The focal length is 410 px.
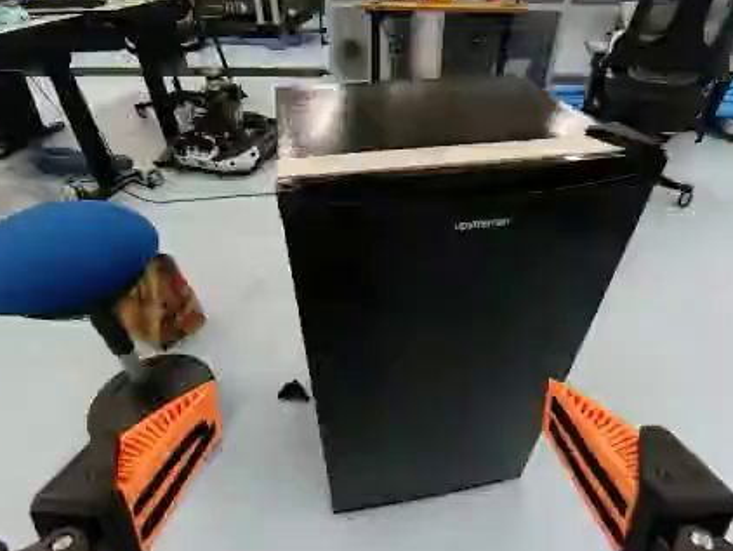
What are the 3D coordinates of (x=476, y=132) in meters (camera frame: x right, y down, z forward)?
(0.147, -0.188, 0.560)

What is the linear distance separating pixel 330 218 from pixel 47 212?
610 millimetres

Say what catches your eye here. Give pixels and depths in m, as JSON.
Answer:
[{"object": "fridge", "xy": [440, 320], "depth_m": 0.584}]

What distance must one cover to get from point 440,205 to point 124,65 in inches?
201.20

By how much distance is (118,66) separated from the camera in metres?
4.355

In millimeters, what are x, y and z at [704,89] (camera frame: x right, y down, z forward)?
(1481, -813, 1807)

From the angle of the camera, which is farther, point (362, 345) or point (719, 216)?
point (719, 216)

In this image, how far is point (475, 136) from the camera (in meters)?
0.550

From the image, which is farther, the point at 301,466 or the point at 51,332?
the point at 51,332

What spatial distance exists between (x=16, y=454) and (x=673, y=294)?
2115 millimetres

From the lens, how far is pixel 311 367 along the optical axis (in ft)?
2.006

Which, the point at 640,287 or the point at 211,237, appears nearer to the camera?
the point at 640,287

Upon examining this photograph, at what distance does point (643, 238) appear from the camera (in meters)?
1.780

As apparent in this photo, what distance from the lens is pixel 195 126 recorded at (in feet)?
8.085

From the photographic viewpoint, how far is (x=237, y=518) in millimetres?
910

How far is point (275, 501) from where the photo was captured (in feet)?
3.078

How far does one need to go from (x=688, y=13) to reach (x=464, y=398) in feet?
5.874

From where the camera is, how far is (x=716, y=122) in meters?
2.800
